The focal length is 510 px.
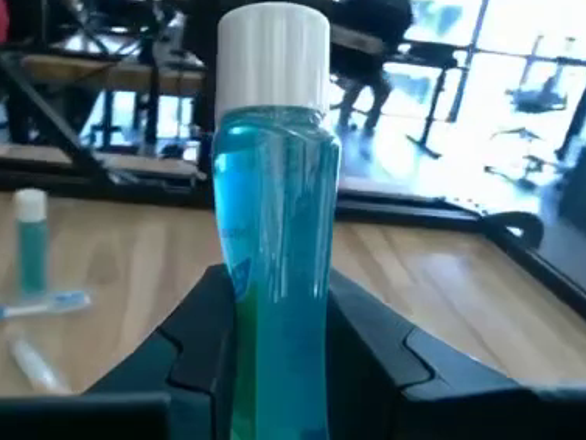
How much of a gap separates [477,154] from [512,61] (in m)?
0.83

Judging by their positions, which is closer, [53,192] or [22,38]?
[53,192]

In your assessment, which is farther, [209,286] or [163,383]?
[209,286]

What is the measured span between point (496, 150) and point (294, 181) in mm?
4479

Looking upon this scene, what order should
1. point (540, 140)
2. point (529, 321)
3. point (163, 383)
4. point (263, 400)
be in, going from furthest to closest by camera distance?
point (540, 140) → point (529, 321) → point (263, 400) → point (163, 383)

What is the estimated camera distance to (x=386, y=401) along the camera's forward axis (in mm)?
67

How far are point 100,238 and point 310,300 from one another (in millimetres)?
464

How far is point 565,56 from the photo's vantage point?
13.398 ft

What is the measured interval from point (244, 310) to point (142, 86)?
158.2 cm

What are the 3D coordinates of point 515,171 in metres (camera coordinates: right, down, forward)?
(1.640, -0.364, 3.973)

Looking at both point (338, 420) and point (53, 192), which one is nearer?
point (338, 420)

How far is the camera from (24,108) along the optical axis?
0.53m

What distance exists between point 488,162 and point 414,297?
12.727 feet

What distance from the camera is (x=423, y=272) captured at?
1.860 ft

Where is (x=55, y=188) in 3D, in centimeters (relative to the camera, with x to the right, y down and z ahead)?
(-28.5, -3.7, 57.3)

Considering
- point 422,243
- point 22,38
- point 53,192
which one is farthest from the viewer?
point 22,38

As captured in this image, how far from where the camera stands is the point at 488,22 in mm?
4312

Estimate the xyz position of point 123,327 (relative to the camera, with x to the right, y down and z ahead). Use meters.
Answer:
(-0.133, 0.084, 0.385)

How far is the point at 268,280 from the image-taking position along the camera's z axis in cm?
8.6

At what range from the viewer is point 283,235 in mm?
86

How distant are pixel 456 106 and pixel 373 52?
441.5cm

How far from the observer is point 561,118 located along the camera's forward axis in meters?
4.02

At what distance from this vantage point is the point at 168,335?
7.2cm
